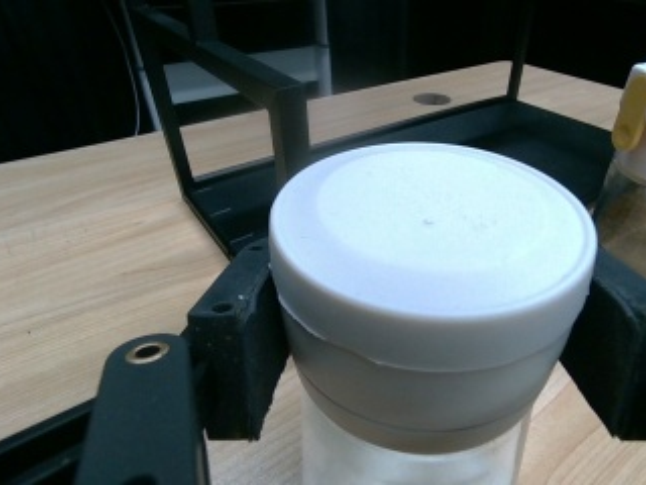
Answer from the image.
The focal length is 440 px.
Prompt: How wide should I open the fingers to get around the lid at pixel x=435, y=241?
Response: The estimated width of the lid at pixel x=435, y=241 is 4.7 cm.

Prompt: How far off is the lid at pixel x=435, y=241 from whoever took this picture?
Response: The camera depth at the lid at pixel x=435, y=241 is 6.2 cm.

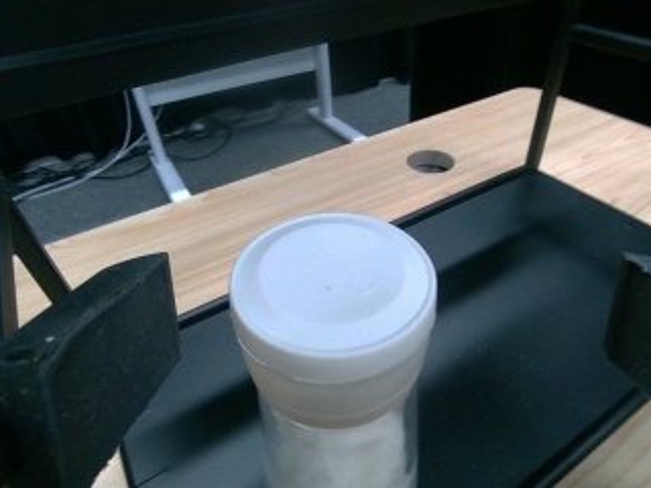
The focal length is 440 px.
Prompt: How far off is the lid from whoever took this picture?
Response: The camera depth at the lid is 11.6 cm.

